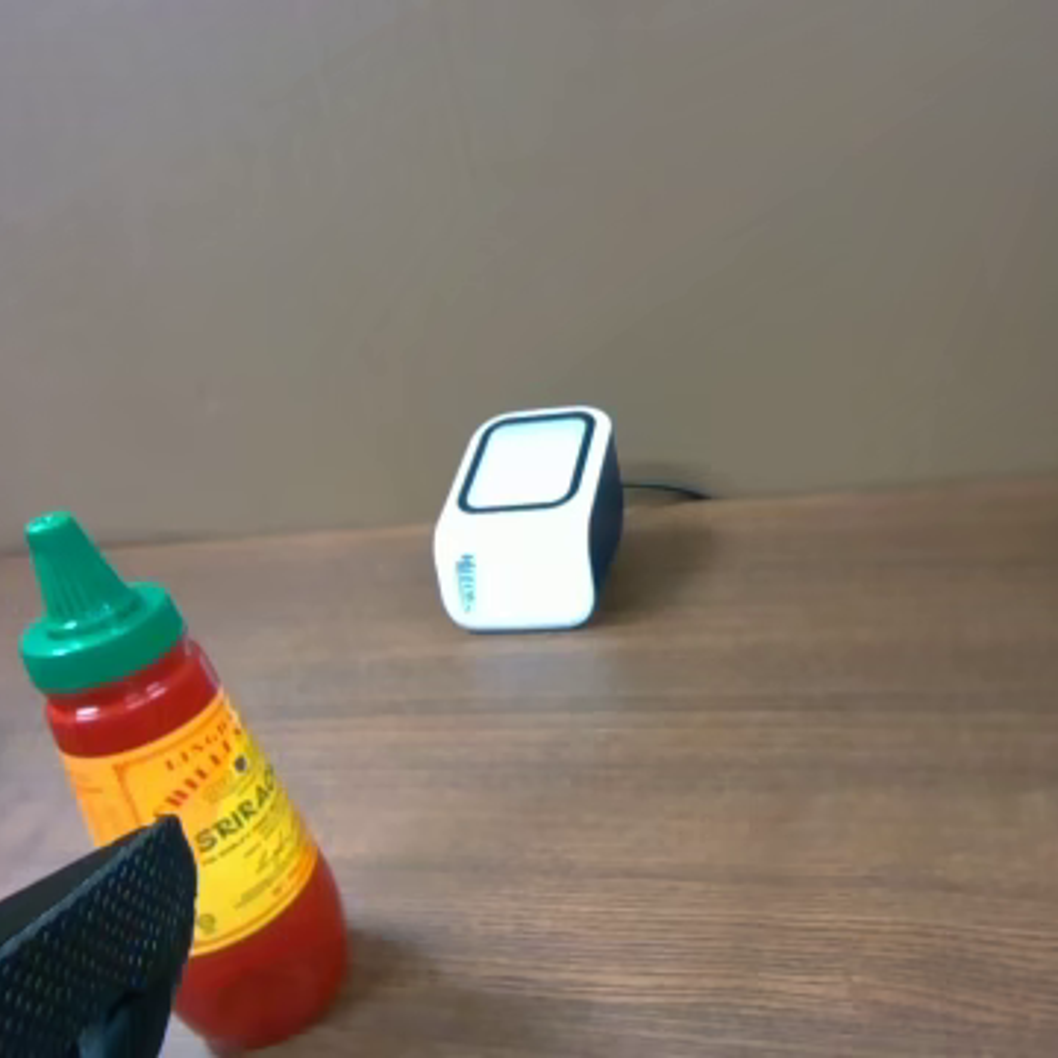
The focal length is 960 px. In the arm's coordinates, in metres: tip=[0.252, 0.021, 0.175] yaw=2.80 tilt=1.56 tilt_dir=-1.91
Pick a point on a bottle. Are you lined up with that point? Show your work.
Bottle: at (157, 747)
Where the gripper would land if it went straight down: below the picture
Gap right in the picture ~ -0.152 m
Gap up in the picture ~ 0.140 m
Picture right, in the arm's axes = (cos(yaw), sin(yaw)) = (cos(2.80), sin(2.80)) = (-0.942, 0.335)
Picture up, in the arm's axes = (-sin(yaw), cos(yaw)) = (-0.335, -0.942)
Move = gap right * picture right + gap up * picture up = -0.152 * (-0.942, 0.335) + 0.140 * (-0.335, -0.942) = (0.096, -0.183) m
Target = tip + move = (0.252, 0.021) + (0.096, -0.183) = (0.348, -0.162) m
Distance to move = sqrt(0.096**2 + (-0.183)**2) = 0.207 m
Lined up (within 0.02 m)? 0.207 >= 0.02, so no
